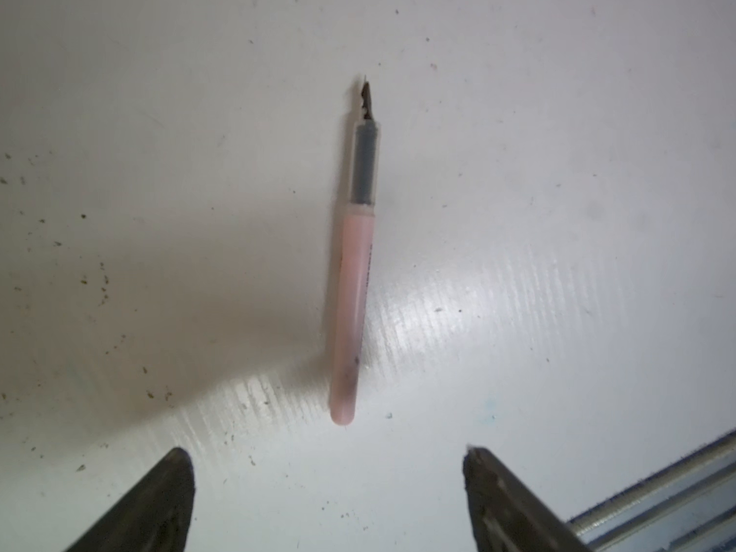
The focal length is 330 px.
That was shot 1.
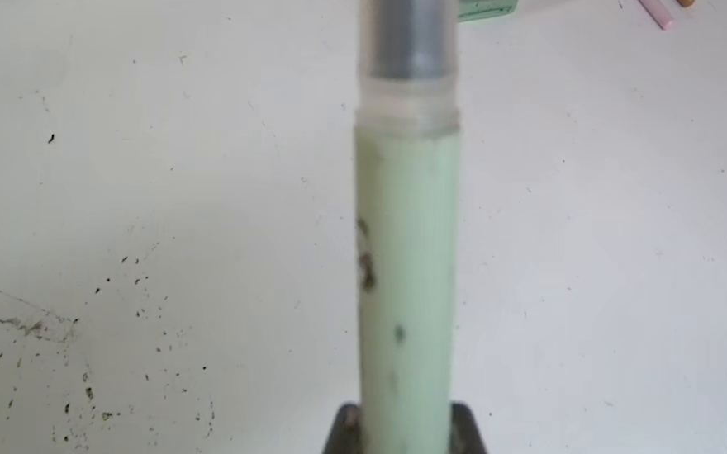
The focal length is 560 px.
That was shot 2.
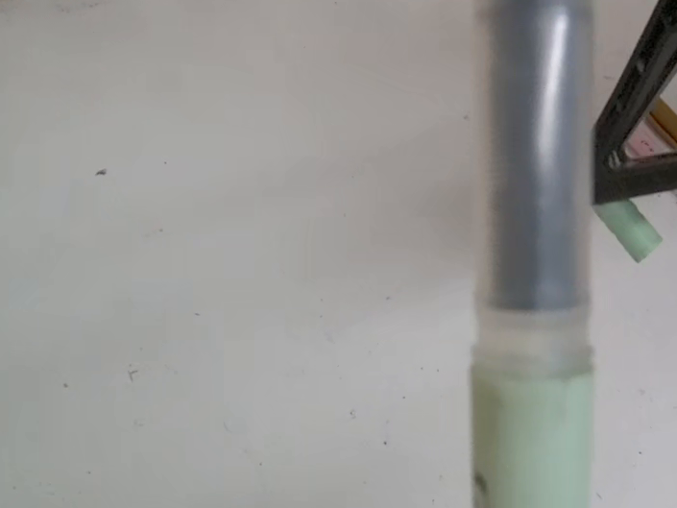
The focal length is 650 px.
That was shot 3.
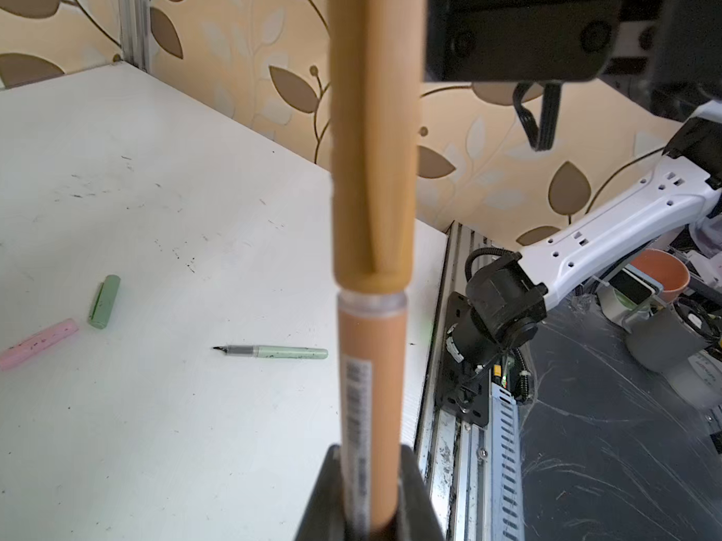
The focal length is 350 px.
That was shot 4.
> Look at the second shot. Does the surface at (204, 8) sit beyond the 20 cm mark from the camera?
yep
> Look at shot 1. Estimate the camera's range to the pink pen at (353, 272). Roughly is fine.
In camera coordinates, the pink pen at (353, 272) has a depth of 12 cm.
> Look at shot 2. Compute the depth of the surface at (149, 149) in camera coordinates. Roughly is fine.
The range from the camera to the surface at (149, 149) is 34 cm.
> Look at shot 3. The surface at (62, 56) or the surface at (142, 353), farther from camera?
Of the surface at (62, 56) and the surface at (142, 353), the one with the larger depth is the surface at (62, 56).
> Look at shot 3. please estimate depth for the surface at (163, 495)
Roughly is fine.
The distance between the lens and the surface at (163, 495) is 31 cm.
